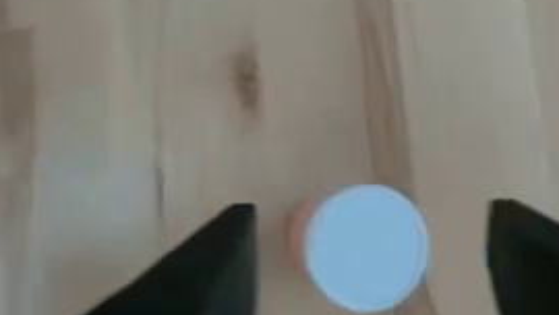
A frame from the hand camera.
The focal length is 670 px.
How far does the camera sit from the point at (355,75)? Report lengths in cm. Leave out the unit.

20.7

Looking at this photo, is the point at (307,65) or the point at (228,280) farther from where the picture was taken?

point at (307,65)

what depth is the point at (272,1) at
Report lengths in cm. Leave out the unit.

20.8

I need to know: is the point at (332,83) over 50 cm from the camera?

no

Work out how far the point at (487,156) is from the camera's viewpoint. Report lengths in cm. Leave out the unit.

20.8

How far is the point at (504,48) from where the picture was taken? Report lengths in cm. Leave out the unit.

21.2

